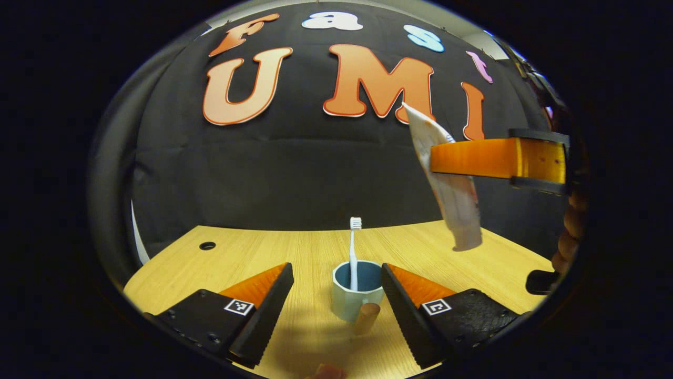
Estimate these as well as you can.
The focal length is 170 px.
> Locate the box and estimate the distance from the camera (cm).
box not visible
